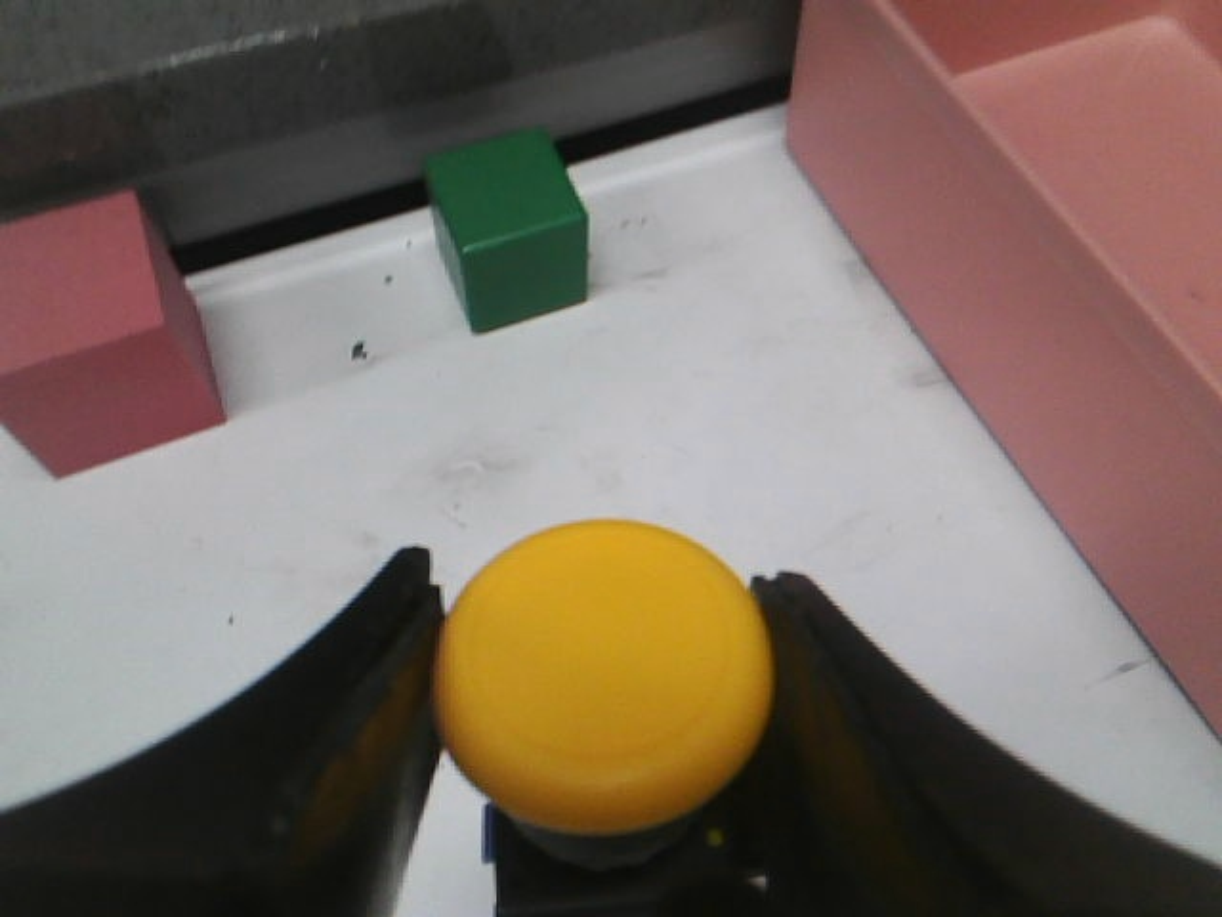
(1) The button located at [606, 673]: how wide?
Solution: 36 millimeters
